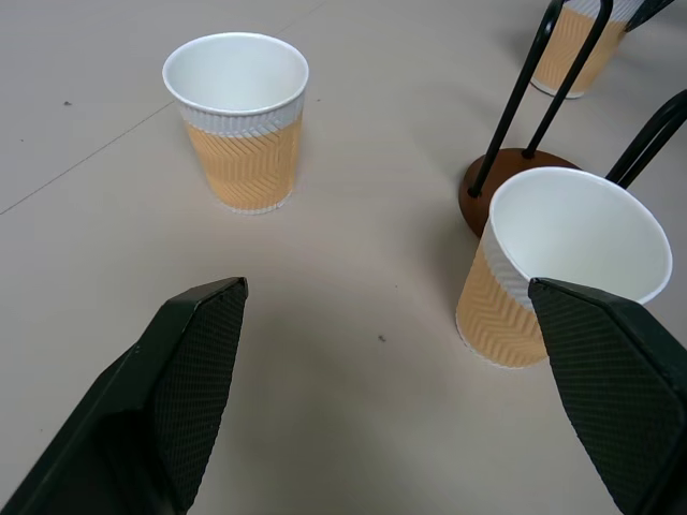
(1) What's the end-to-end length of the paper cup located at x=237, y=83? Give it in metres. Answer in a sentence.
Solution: The estimated length of the paper cup located at x=237, y=83 is 0.100 metres.
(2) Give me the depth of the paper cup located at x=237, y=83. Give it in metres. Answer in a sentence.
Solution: The paper cup located at x=237, y=83 sits 0.255 metres from the camera.
